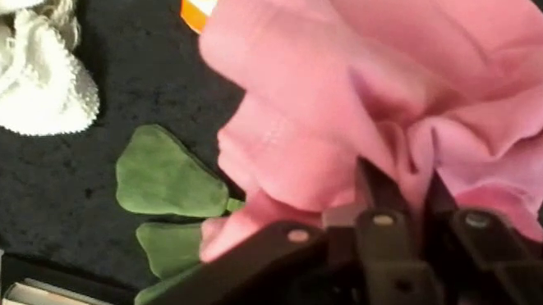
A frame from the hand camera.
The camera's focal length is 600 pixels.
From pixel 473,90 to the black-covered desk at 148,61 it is 27.9 centimeters.
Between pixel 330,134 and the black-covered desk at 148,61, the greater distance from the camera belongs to the black-covered desk at 148,61.
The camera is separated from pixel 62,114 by 39.4 centimeters.
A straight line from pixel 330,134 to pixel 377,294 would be 7.0 centimeters long.
